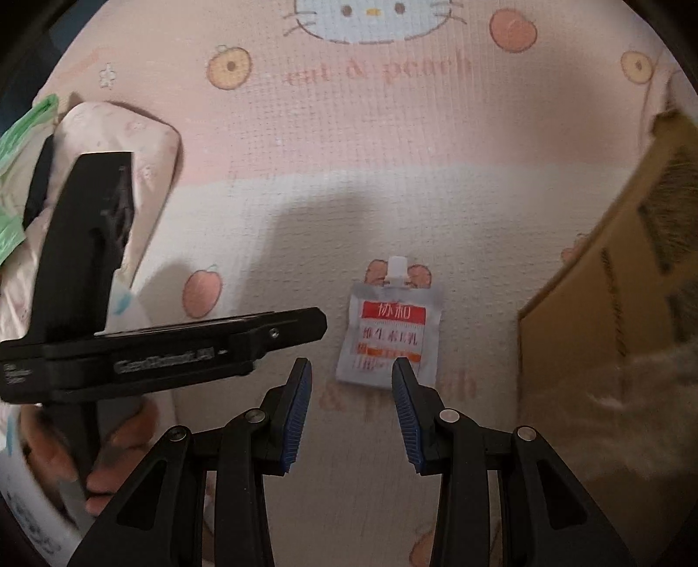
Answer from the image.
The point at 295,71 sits 212mm from the camera.
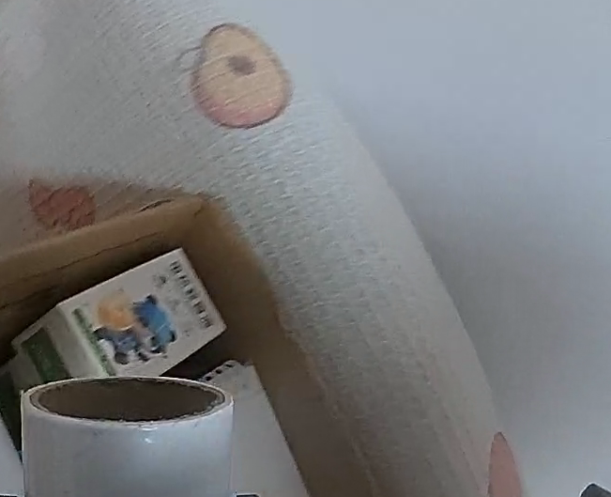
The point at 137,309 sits 240mm from the camera.
